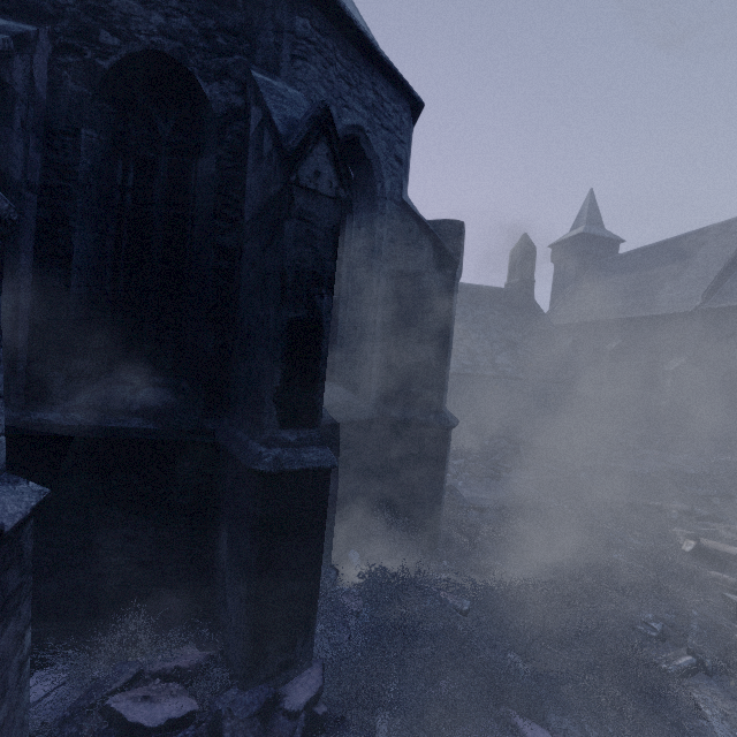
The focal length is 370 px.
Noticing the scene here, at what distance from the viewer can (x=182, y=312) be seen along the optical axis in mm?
4410

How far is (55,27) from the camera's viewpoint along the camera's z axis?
378 centimetres

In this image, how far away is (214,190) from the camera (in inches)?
165

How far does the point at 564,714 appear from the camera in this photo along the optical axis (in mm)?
3248

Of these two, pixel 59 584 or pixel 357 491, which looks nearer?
pixel 59 584

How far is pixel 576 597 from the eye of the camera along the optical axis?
507 centimetres

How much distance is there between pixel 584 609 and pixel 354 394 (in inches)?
167

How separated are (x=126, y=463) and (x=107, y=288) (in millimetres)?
2027

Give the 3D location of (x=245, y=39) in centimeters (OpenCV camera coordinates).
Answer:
(-139, -373, 418)

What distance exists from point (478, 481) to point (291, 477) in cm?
823

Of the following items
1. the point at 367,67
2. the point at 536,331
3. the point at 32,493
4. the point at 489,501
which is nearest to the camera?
the point at 32,493

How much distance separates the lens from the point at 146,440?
3619 mm

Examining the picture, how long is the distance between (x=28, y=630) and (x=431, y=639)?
11.8 feet

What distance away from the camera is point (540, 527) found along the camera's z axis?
6812 mm

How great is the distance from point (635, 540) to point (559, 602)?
3.12 m

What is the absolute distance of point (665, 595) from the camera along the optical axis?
523cm

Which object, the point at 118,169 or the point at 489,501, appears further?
the point at 489,501

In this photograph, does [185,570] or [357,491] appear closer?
[185,570]

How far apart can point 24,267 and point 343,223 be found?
3.90 m

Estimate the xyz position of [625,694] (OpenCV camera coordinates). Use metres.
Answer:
(2.40, 3.05, 3.44)

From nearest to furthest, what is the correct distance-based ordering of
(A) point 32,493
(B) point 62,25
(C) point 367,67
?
(A) point 32,493, (B) point 62,25, (C) point 367,67

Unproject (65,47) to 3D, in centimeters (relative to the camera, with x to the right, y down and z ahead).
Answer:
(-314, -332, 381)

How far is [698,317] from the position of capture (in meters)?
19.5
